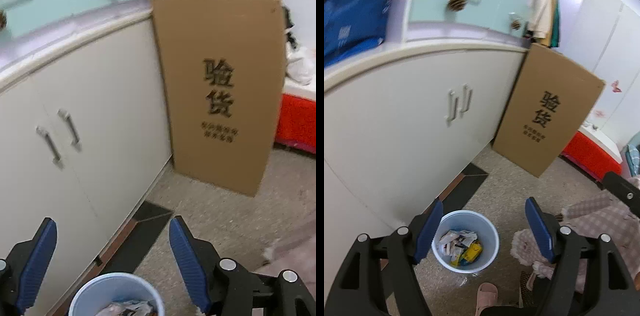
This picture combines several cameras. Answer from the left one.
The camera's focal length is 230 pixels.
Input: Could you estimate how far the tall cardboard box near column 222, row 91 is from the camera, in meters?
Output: Around 0.754 m.
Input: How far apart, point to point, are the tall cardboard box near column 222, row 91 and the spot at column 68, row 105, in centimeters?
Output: approx 52.0 cm
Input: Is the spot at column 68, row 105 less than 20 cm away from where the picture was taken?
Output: no
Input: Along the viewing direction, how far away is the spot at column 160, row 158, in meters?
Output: Close to 1.036 m.
